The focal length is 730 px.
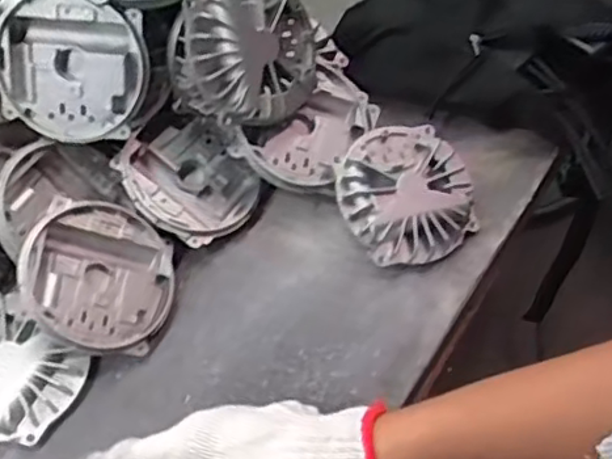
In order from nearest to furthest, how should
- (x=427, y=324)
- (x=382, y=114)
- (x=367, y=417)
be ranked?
(x=367, y=417) < (x=427, y=324) < (x=382, y=114)

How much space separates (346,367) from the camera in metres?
0.532

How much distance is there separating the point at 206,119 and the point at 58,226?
0.155 meters

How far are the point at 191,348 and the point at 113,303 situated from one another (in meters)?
0.065

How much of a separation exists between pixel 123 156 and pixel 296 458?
28.2 cm

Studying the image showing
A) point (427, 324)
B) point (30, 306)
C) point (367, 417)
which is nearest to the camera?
point (367, 417)

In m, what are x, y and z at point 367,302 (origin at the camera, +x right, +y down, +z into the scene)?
(0.047, 0.056, 0.561)

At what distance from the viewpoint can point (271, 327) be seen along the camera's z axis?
0.547 metres

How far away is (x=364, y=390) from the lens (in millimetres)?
522

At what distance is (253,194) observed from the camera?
60.1 centimetres

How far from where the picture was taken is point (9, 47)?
53.5cm

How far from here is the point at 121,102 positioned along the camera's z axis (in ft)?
1.803

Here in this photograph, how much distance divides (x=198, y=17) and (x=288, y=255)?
190 millimetres

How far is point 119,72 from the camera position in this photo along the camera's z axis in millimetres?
535

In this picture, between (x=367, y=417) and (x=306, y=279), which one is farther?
(x=306, y=279)

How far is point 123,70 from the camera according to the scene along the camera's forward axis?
53.4 centimetres

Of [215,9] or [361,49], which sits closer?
[215,9]

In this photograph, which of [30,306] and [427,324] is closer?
[30,306]

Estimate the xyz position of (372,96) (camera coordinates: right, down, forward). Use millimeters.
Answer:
(59, -117, 652)

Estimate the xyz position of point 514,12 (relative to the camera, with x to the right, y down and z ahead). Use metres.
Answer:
(0.190, -0.198, 0.676)

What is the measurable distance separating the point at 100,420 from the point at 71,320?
0.239ft

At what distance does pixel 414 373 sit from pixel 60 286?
258 mm

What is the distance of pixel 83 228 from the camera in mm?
535
